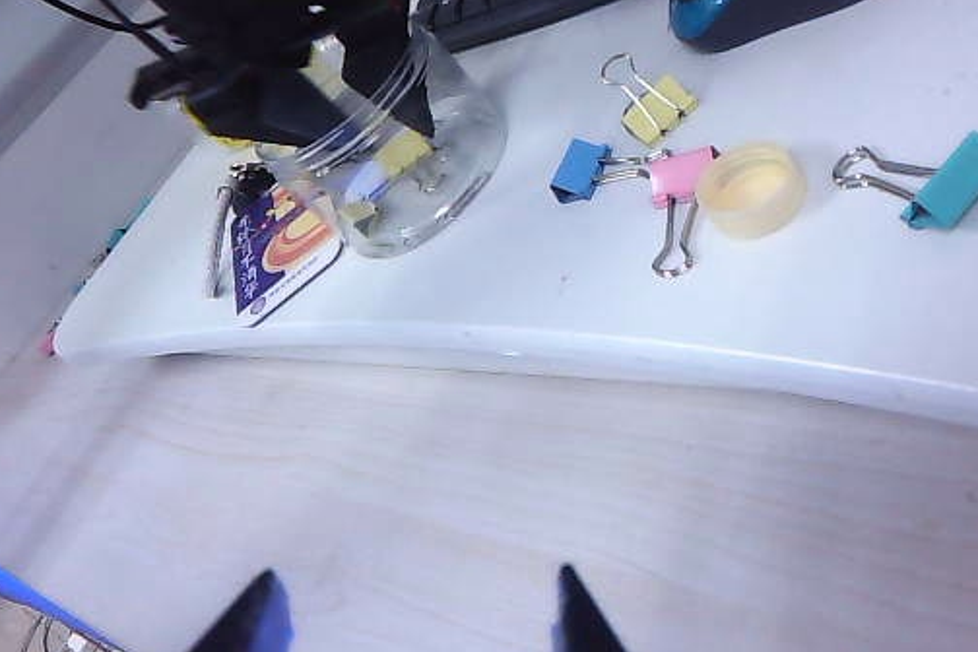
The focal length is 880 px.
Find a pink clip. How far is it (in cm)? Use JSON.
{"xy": [676, 175], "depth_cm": 31.0}
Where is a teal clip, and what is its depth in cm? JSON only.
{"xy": [973, 165], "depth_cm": 23.3}
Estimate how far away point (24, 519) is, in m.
0.600
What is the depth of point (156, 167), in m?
0.920
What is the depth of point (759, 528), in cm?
27.7
